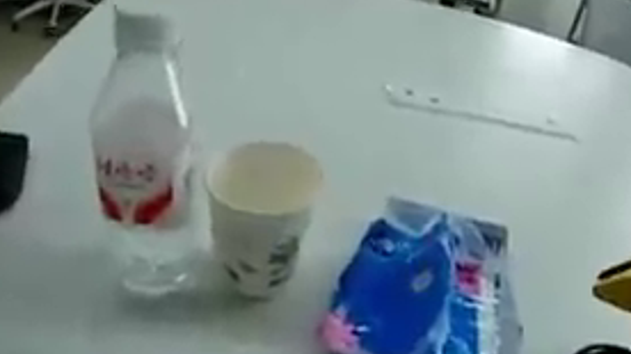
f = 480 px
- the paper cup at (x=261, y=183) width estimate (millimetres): 53
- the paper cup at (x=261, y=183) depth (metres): 0.29
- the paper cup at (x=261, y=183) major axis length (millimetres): 91
